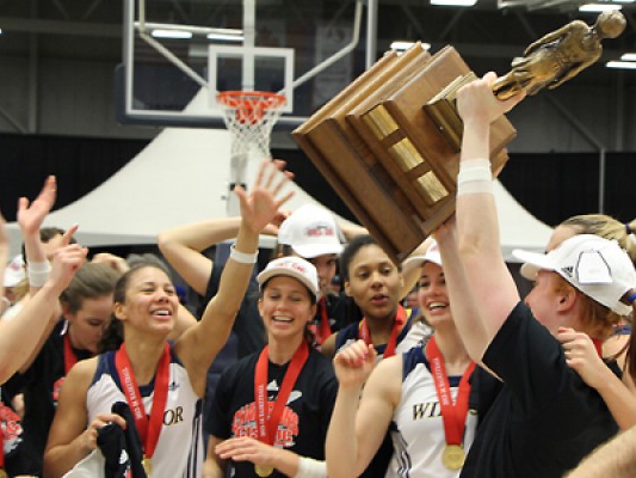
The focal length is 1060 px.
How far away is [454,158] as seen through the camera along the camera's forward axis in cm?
246

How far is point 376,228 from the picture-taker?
2.55m

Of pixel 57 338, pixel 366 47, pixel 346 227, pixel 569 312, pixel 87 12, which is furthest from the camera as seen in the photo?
pixel 87 12

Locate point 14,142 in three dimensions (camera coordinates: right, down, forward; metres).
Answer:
(-5.03, -1.59, 17.71)

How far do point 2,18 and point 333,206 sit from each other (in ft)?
21.2

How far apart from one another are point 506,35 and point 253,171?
11.6m

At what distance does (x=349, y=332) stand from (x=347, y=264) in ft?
1.01

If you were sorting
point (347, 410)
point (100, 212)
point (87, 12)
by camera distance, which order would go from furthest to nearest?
point (87, 12) > point (100, 212) > point (347, 410)

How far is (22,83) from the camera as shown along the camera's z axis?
65.9 ft

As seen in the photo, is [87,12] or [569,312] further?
[87,12]

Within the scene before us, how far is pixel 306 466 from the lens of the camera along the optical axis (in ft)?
11.6

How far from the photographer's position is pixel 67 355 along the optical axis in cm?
425

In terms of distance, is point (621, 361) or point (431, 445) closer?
point (621, 361)

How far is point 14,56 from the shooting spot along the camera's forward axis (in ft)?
65.8

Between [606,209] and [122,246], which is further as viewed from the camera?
[606,209]

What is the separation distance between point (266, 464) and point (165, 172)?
8648 millimetres

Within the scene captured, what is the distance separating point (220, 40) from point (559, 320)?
5.82 meters

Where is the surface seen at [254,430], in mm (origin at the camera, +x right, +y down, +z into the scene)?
(-221, 670, 3724)

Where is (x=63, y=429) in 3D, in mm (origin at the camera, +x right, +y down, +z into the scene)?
(-905, 678, 3800)

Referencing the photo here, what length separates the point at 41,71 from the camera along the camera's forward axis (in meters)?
20.2

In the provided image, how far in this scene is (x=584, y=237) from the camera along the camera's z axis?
2605 mm

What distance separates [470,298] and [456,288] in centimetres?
5

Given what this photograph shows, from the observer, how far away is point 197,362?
3.97 meters
